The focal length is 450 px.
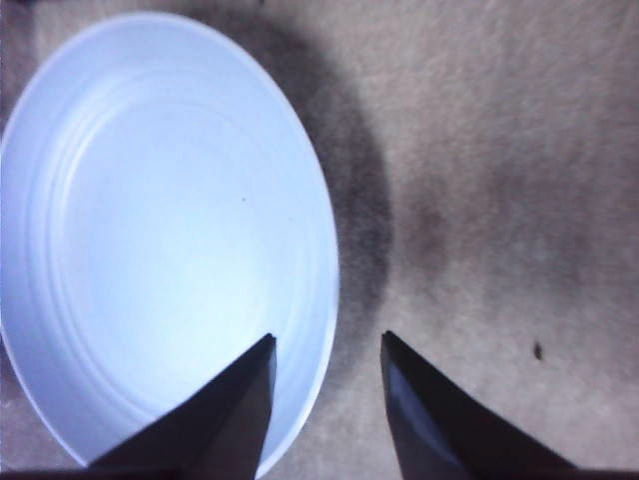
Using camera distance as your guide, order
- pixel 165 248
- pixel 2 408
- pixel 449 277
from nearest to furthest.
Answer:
pixel 449 277
pixel 165 248
pixel 2 408

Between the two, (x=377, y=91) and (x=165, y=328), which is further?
(x=165, y=328)

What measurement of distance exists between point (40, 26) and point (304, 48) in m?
0.165

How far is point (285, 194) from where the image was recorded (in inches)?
7.00

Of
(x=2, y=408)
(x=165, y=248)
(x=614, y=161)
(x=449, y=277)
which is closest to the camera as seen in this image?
(x=614, y=161)

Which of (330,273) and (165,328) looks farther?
(165,328)

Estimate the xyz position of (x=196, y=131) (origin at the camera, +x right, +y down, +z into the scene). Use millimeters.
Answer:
(-57, -46, 196)

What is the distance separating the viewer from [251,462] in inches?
3.74

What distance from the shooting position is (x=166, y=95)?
20.0cm

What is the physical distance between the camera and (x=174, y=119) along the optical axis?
20.0cm

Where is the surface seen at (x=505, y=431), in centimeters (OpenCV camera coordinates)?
(3.0, 3.2, 7.6)

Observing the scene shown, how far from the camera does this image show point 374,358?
16.6 centimetres

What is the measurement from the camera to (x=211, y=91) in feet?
0.613

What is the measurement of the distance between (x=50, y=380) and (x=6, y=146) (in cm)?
11.5

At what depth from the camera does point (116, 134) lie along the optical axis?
0.706 feet

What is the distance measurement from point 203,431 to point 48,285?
0.653ft

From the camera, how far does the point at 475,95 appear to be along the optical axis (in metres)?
0.146

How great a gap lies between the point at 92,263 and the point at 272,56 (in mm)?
137

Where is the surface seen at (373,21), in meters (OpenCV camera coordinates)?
(0.016, -0.077, 0.160)

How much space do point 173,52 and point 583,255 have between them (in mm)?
166

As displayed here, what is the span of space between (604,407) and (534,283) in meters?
0.041

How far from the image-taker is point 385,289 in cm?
16.3

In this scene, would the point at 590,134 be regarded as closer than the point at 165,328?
Yes
